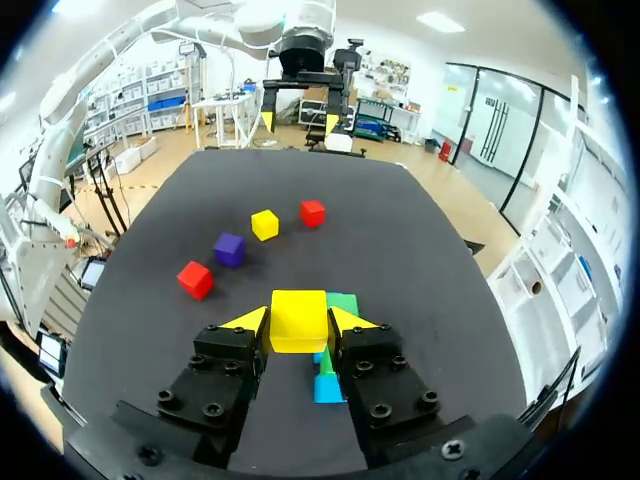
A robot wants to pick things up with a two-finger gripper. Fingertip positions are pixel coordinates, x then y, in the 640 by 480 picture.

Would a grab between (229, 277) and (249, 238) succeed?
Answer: Yes

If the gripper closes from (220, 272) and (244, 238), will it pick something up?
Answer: Yes

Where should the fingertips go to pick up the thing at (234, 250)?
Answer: [[205, 251], [255, 262]]

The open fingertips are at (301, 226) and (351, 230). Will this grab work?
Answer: No

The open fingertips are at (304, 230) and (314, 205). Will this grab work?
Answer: Yes

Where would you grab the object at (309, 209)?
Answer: [[294, 212], [329, 220]]

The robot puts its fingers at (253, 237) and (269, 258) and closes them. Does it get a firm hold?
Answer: No

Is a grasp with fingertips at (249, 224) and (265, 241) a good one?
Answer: Yes

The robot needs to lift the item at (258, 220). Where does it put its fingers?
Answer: [[250, 235], [279, 223]]

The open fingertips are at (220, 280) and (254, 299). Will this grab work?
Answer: No

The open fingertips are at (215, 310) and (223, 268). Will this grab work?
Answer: No

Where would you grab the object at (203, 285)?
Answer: [[186, 301], [212, 270]]

